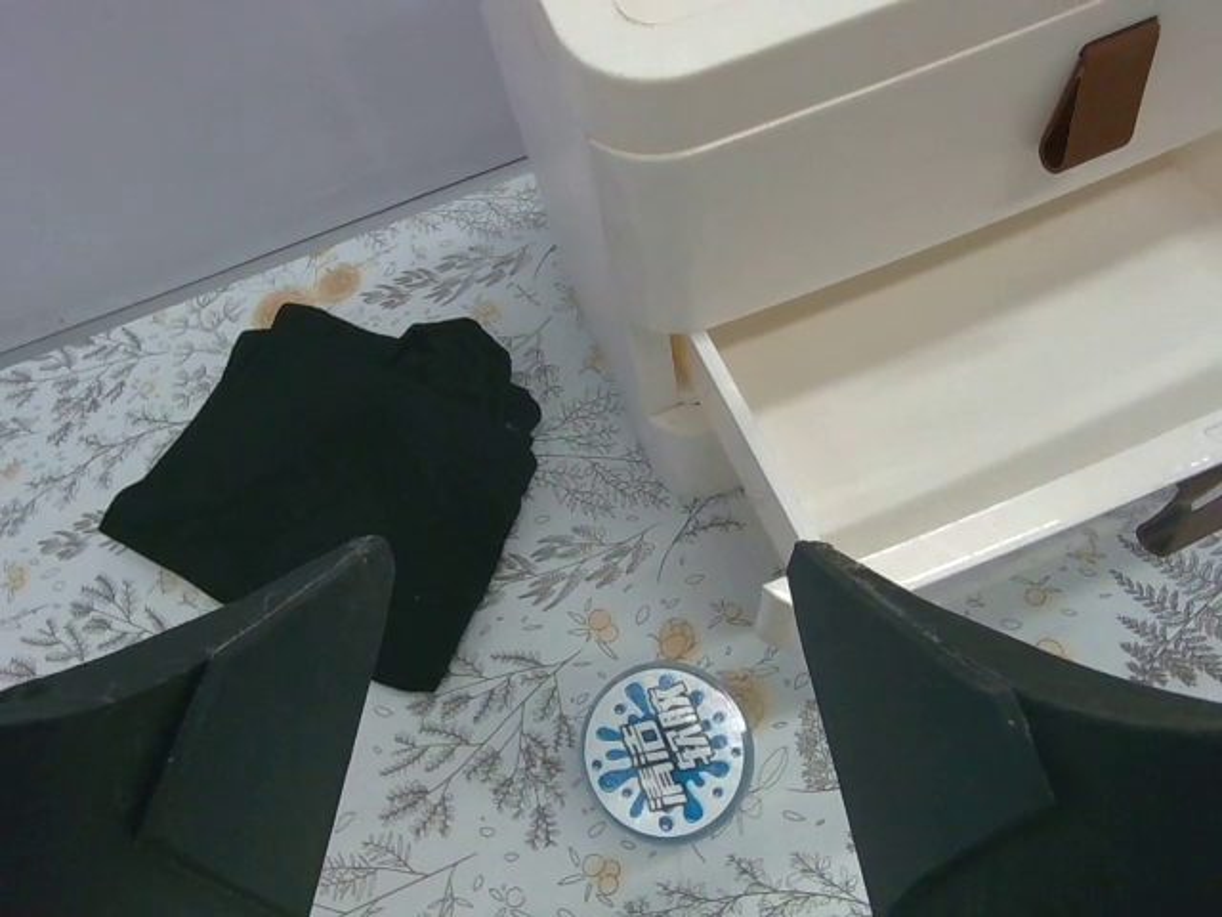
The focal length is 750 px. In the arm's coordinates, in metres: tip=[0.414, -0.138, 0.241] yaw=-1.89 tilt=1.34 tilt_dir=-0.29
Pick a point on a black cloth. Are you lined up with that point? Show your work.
Black cloth: at (337, 430)
Spot straight below the gripper: (647, 686)
Error right in the image ≈ -0.168 m
Error up in the image ≈ 0.147 m
Image right, in the arm's axes = (cos(yaw), sin(yaw)) = (cos(-1.89), sin(-1.89)) = (-0.314, -0.949)
Image up, in the arm's axes = (-sin(yaw), cos(yaw)) = (0.949, -0.314)
Move = error right * image right + error up * image up = -0.168 * (-0.314, -0.949) + 0.147 * (0.949, -0.314) = (0.192, 0.113) m
New position = tip + move = (0.414, -0.138) + (0.192, 0.113) = (0.606, -0.025) m
Distance to move = sqrt(0.192^2 + 0.113^2) = 0.223 m
Lined up (within 0.02 m)? 0.223 >= 0.02, so no
